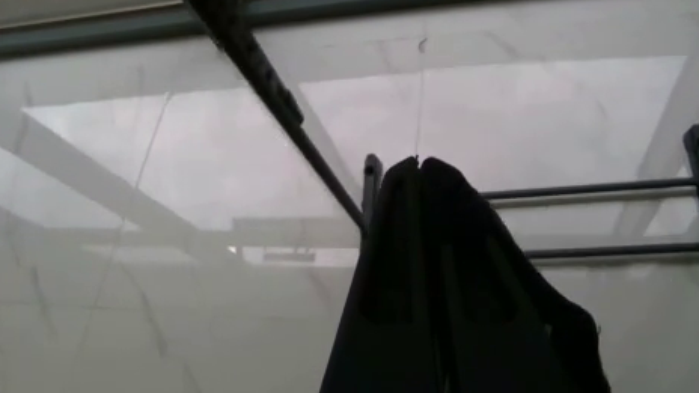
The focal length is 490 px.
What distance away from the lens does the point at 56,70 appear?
68.35 inches

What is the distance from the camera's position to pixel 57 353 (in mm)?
1244

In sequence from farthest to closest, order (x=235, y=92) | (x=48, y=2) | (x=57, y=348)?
(x=48, y=2)
(x=235, y=92)
(x=57, y=348)

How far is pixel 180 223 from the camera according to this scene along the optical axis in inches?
51.62

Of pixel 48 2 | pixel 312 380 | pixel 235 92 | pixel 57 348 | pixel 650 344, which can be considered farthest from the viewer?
pixel 48 2

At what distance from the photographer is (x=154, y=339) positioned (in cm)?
118.8

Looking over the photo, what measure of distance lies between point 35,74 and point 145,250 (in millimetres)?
928

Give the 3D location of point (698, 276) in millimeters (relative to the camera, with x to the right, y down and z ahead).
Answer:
(679, 156, 912)

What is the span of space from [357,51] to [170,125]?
1.940 feet

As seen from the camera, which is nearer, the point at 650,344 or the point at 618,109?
the point at 650,344

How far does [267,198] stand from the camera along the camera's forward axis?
1.27 metres

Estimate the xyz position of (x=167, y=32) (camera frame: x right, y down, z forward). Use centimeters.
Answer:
(-59.4, -54.1, 162.2)

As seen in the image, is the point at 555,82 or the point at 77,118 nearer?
the point at 555,82

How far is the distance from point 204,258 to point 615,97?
1.07 metres

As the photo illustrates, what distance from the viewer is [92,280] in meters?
1.31

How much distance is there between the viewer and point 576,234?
3.321 feet

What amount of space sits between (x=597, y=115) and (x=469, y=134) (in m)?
0.30

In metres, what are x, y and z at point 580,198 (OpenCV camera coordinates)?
(0.505, 0.003, 1.041)

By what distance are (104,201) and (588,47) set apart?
4.488 ft

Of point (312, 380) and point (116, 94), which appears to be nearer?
point (312, 380)

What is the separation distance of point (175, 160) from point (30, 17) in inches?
34.69

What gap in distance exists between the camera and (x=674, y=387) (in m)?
0.85

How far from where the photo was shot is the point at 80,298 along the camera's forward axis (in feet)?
4.25
